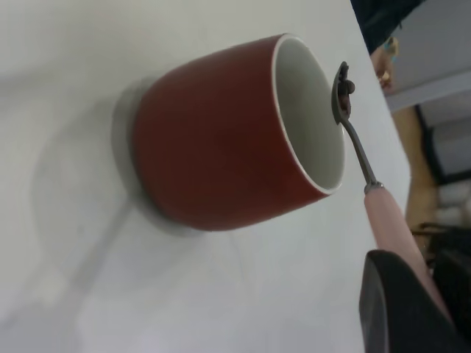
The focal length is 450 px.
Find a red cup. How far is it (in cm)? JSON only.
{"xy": [238, 137], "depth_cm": 19.4}
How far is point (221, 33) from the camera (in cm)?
34.3
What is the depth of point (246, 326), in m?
0.281
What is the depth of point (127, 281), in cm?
21.3
